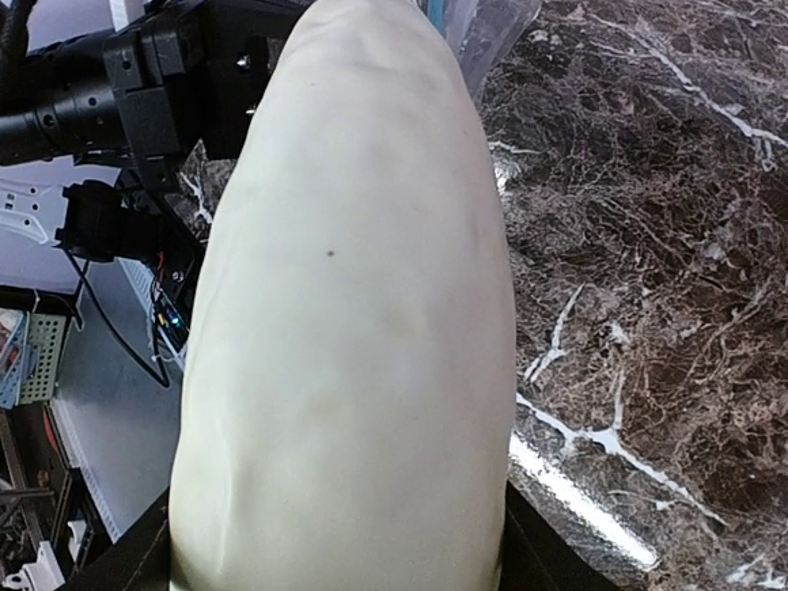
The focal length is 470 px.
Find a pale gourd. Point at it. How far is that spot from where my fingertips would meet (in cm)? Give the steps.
Where the fingertips would meet: at (342, 502), depth ≈ 9.4 cm
Pale gourd: at (348, 401), depth ≈ 6.9 cm
Ahead = object depth - fingertip depth = 6.9 - 9.4 = -2.5 cm
Right of the fingertips ≈ 0.1 cm
Down from the fingertips ≈ -3.1 cm
Total distance = sqrt(ahead^2 + right^2 + down^2) = sqrt((-2.5)^2 + 0.1^2 + (-3.1)^2) = 4.0 cm
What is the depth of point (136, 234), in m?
0.521
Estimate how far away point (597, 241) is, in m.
0.267
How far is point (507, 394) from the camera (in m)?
0.080
